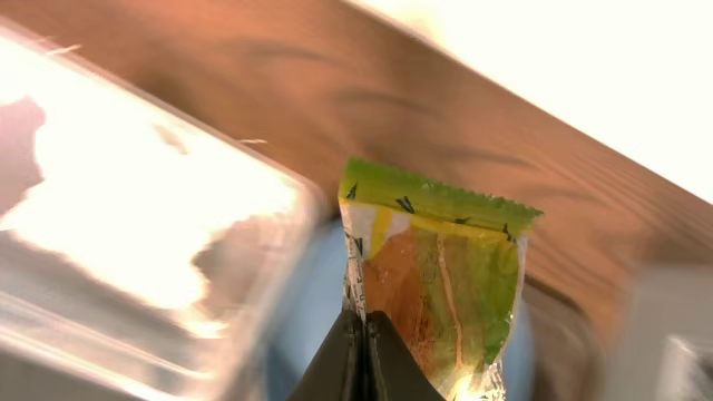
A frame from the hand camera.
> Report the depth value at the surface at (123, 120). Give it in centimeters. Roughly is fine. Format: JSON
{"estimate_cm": 29}
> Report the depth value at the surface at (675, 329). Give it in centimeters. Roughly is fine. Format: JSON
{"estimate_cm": 32}
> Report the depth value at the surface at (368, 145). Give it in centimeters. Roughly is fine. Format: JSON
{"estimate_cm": 33}
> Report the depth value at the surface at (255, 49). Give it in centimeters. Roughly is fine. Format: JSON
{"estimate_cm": 32}
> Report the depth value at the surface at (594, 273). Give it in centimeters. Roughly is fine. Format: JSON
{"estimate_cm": 36}
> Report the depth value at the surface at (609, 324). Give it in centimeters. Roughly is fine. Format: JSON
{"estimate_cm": 36}
